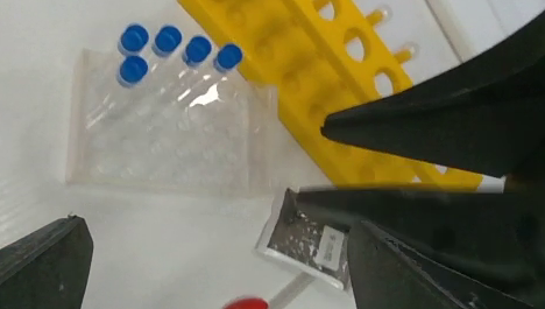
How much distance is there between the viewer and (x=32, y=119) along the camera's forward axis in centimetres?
29.9

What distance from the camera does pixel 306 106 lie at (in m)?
0.39

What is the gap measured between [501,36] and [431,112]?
16.39 inches

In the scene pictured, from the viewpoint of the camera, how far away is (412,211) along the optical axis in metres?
0.17

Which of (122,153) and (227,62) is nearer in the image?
(227,62)

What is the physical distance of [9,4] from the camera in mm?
305

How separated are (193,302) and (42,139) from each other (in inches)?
5.60

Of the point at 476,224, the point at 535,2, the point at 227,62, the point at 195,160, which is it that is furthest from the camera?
the point at 535,2

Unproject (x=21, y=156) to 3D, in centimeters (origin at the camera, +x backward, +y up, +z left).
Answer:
(-29.2, -0.1, 15.1)

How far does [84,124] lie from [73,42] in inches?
2.17

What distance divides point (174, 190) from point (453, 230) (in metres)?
0.21

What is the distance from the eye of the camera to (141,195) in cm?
32.5

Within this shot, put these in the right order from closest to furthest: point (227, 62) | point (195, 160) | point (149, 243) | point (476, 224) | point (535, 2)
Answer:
point (476, 224)
point (227, 62)
point (149, 243)
point (195, 160)
point (535, 2)

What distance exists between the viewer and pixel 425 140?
0.21 meters

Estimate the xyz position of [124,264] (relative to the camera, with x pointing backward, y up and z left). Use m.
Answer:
(-0.310, -0.069, 0.094)

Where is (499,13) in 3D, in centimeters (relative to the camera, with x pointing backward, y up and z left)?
(-55.6, 14.8, -23.7)

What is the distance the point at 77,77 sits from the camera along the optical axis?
0.32 metres

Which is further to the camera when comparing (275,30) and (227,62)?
(275,30)

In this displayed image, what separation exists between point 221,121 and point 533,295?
249mm

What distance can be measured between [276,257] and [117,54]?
0.18 meters

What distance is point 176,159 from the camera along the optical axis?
0.34 metres

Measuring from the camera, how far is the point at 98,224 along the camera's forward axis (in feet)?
1.01

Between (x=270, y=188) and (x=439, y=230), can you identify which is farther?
(x=270, y=188)
